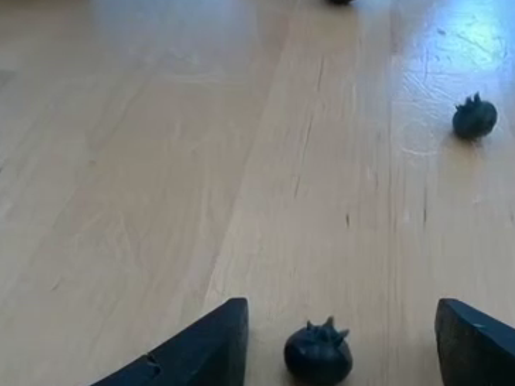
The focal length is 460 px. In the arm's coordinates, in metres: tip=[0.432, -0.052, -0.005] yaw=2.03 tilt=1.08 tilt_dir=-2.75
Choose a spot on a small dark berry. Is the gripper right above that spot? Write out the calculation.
Small dark berry: at (319, 355)
Spot straight below the gripper: (334, 324)
Gap right in the image ~ -0.005 m
Gap up in the image ~ -0.010 m
Image right, in the arm's axes = (cos(yaw), sin(yaw)) = (cos(2.03), sin(2.03)) = (-0.443, 0.896)
Image up, in the arm's axes = (-sin(yaw), cos(yaw)) = (-0.896, -0.443)
Move = gap right * image right + gap up * image up = -0.005 * (-0.443, 0.896) + (-0.010) * (-0.896, -0.443) = (0.011, 0.000) m
Goal = tip + move = (0.432, -0.052) + (0.011, 0.000) = (0.443, -0.052) m
Distance to move = sqrt(0.011**2 + 0.000**2) = 0.011 m
Lined up (within 0.02 m)? 0.011 < 0.02, so yes
